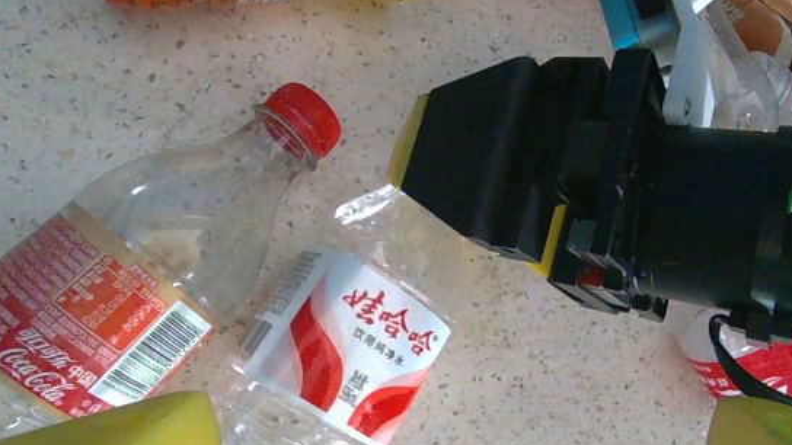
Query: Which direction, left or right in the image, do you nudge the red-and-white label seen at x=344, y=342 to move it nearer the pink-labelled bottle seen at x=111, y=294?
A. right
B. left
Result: B.
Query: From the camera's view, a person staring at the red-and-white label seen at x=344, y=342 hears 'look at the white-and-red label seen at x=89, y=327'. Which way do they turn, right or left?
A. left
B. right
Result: A.
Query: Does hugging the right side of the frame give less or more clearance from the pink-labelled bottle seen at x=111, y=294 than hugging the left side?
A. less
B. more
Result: B.
